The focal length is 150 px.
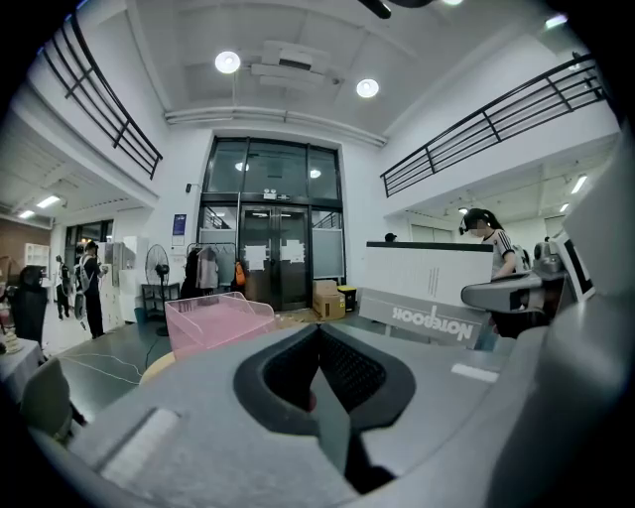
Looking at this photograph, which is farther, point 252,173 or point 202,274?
point 252,173

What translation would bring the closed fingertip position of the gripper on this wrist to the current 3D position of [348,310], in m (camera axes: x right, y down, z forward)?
(0.693, 1.163, 2.970)

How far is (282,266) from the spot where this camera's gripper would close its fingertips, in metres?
3.327

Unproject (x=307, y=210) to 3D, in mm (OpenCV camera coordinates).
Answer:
(-227, -1071, 3625)

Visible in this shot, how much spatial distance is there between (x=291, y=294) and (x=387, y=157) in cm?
468.3

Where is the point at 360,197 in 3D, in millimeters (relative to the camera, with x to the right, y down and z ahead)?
(1184, -1497, 3769)

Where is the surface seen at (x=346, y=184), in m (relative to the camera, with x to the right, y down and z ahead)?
(0.803, -1.843, 3.689)

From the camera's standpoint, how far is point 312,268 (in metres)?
3.510

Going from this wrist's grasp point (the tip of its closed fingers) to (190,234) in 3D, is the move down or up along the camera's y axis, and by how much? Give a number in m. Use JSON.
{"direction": "up", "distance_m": 0.444}

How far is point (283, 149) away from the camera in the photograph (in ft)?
11.845

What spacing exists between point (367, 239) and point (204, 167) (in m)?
4.428

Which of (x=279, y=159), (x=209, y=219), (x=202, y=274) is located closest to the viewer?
(x=202, y=274)

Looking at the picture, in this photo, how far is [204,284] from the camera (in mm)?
2355

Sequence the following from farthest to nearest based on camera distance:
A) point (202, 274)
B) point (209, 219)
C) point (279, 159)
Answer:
point (279, 159)
point (209, 219)
point (202, 274)

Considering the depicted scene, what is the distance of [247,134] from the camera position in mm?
3165

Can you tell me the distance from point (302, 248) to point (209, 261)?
1991mm

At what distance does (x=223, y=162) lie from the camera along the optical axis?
3131mm

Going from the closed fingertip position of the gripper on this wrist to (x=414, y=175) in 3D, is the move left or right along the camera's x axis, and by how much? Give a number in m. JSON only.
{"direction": "right", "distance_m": 2.346}

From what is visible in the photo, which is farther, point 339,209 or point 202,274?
point 339,209

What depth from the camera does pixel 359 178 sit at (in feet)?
12.519

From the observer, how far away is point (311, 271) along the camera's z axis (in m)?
3.491

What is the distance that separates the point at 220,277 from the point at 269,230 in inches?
58.04

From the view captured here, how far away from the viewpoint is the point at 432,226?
4568 millimetres

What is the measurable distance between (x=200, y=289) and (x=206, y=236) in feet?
3.966

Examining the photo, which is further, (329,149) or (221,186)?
(329,149)

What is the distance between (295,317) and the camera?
2.828 m

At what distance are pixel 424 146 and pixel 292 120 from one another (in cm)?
329.7
